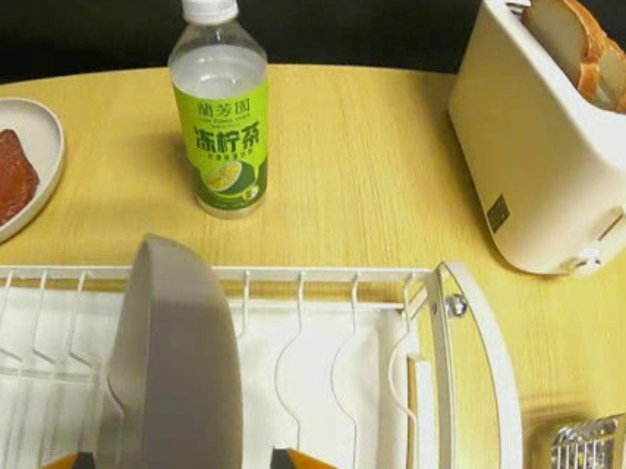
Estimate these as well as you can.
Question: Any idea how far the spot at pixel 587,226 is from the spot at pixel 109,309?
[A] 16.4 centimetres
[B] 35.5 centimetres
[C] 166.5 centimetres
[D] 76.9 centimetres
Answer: B

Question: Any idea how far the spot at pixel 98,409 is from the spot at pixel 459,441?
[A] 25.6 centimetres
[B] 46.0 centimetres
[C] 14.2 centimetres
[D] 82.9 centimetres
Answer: A

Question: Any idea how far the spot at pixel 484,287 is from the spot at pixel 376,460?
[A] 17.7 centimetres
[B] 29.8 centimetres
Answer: A

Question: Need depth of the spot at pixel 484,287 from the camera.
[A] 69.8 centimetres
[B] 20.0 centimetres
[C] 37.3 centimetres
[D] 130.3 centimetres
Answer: C

